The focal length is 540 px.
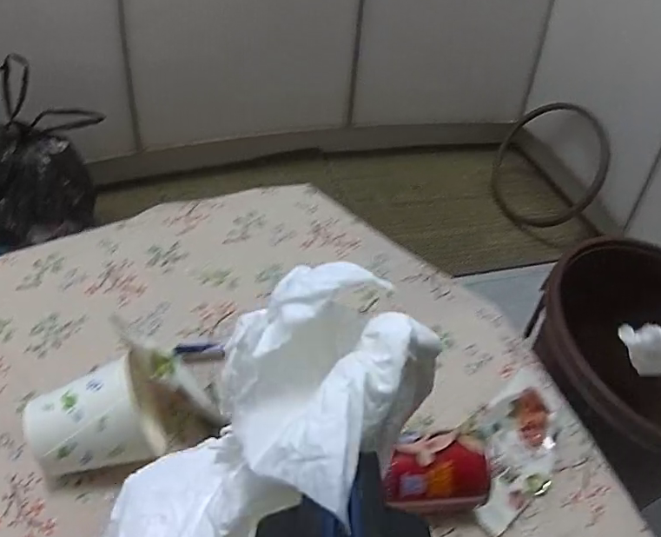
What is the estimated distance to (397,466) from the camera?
28.1 cm

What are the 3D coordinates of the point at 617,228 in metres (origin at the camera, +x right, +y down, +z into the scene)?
(0.517, -0.086, 0.872)

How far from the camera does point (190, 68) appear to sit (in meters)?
0.830

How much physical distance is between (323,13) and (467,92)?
348mm

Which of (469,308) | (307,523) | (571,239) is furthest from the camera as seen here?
(571,239)

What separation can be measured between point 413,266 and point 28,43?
2.283 feet

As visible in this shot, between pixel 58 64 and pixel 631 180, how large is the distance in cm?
96.4

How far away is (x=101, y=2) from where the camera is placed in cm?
69.9

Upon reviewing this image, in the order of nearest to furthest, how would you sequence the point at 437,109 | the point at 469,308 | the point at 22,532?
the point at 22,532
the point at 469,308
the point at 437,109

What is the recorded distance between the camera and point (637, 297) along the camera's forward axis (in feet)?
1.697

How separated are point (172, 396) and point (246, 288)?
14.5cm

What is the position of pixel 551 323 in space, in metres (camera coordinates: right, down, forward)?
(0.178, 0.041, 0.403)

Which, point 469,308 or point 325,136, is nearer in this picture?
point 469,308

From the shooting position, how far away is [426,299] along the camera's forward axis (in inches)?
17.54

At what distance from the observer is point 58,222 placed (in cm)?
72.1

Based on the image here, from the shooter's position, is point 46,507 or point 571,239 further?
point 571,239

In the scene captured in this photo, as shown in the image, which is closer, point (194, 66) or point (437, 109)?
point (194, 66)

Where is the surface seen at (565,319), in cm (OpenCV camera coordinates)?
(24.7, 4.8, 52.1)

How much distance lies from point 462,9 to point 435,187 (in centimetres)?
35.1

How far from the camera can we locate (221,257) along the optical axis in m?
0.466

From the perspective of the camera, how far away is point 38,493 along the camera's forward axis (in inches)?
11.55

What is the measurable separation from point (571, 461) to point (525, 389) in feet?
0.215

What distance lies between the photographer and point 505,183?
3.465 feet
